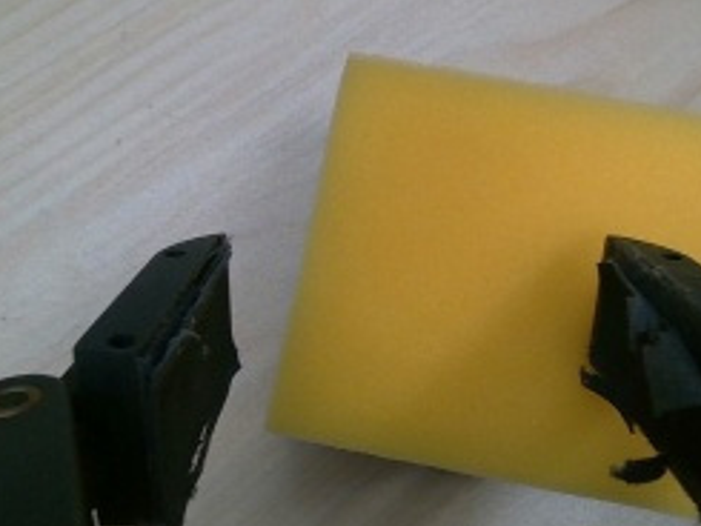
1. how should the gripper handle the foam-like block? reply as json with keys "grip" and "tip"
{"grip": "gentle", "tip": "line the fingers up with two opposite sides before closing, since it looks soft and could squash"}
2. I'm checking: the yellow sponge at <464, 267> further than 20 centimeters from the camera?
no
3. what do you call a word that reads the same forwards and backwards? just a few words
a palindrome
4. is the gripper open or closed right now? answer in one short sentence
the gripper is open.
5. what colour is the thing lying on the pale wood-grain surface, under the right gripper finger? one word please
yellow
